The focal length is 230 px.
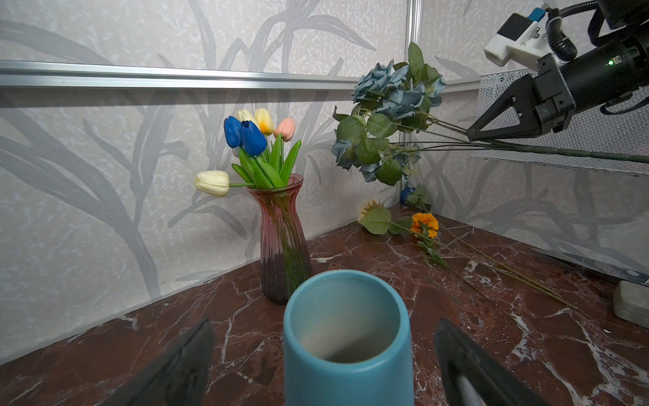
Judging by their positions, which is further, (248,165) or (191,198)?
(191,198)

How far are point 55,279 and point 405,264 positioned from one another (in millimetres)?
668

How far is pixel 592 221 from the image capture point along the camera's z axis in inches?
20.26

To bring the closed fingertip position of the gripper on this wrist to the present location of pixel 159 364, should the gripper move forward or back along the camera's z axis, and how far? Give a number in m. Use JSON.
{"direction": "back", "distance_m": 0.026}

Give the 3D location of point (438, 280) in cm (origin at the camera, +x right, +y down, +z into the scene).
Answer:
(23.6, 15.2, 46.7)

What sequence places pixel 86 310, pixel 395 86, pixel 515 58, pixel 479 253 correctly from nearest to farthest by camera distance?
pixel 515 58, pixel 395 86, pixel 86 310, pixel 479 253

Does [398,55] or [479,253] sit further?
[398,55]

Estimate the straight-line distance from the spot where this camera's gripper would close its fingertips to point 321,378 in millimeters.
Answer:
21

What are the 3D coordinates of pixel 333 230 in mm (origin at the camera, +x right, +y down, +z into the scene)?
(30, 80, 691)

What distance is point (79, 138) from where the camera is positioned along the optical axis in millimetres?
376

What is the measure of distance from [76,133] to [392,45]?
0.801m

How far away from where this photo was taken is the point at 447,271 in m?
0.495

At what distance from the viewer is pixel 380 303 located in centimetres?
14.5

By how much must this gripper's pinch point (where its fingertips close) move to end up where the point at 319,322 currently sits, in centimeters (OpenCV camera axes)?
(-0.3, 3.1, 6.9)

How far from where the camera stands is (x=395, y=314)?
0.129 meters

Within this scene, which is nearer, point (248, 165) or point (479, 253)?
point (248, 165)

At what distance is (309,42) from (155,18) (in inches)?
12.57

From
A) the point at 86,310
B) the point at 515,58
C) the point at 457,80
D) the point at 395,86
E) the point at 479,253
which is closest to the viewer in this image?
the point at 515,58

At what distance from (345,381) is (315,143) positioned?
1.954 ft

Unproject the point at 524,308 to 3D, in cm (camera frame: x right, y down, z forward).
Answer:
(35.1, 17.3, 39.5)

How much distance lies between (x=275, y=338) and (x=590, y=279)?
24.21 inches

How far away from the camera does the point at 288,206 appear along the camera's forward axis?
0.388 metres

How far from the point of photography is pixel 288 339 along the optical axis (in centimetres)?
11.4

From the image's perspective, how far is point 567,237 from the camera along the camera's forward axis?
1.812 ft

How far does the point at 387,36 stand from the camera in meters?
0.701

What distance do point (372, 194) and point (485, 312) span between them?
0.496m

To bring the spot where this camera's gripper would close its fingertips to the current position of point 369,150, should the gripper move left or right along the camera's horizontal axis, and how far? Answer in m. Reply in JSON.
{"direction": "right", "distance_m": 0.079}
